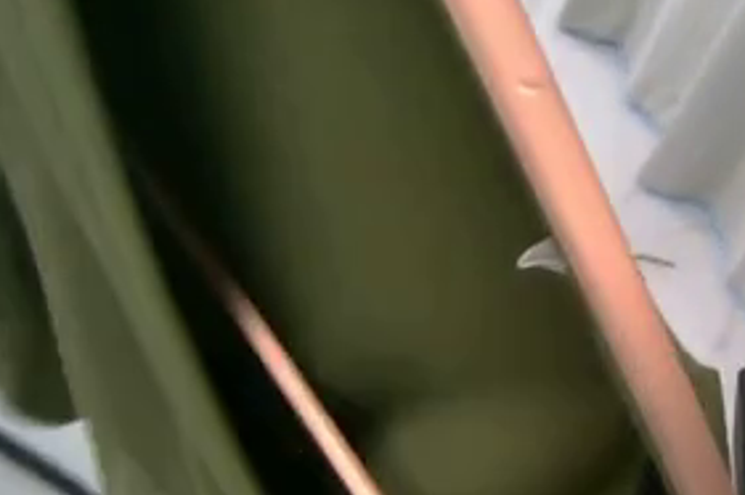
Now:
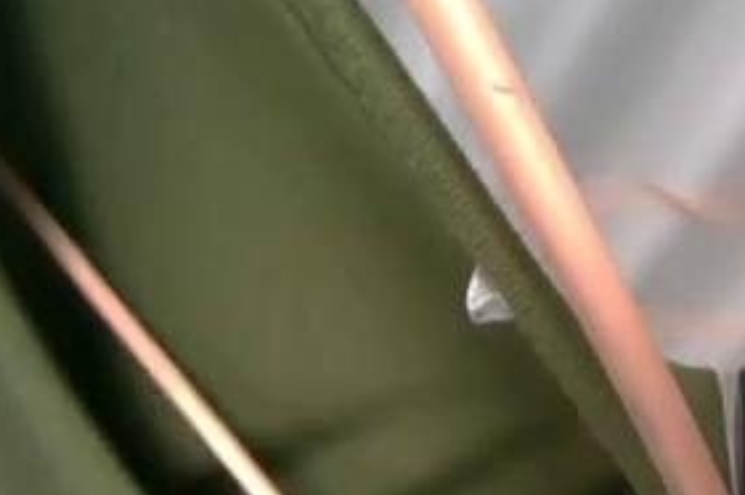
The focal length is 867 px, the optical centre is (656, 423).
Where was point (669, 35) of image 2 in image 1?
out of view
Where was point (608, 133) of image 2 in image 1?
out of view
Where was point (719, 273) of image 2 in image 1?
out of view
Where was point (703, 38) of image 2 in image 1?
out of view
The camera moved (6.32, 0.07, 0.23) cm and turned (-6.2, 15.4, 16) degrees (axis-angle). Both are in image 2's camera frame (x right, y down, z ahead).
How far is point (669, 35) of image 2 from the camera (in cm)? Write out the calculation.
In image 1: out of view, so can't triangulate
Estimated depth ≈ 103.2 cm
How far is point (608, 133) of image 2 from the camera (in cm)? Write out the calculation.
In image 1: out of view, so can't triangulate
Estimated depth ≈ 115.6 cm
